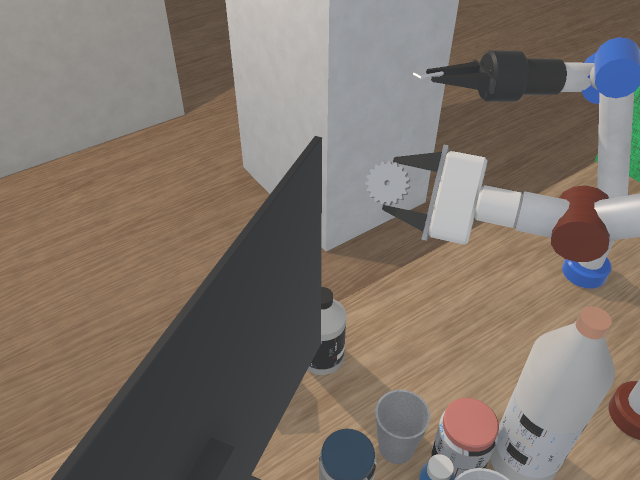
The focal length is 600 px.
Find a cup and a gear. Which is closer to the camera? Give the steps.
Cup: at (402, 422), depth ≈ 83.6 cm
Gear: at (393, 188), depth ≈ 74.6 cm
Comparison: 74.6 < 83.6
Closer to the camera: gear
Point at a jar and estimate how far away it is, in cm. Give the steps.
Location: (347, 456)
Endpoints: (320, 454), (374, 454)
Span in the image = 374 - 320 = 54 px
Physical span ≈ 6.4 cm
Depth = focal length * physical span / span in the image = 600 * 6.4 / 54 = 71.1 cm
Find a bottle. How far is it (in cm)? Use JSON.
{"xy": [555, 398], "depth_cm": 64.7}
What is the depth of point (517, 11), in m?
3.473
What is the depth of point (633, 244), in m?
1.123
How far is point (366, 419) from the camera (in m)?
0.868
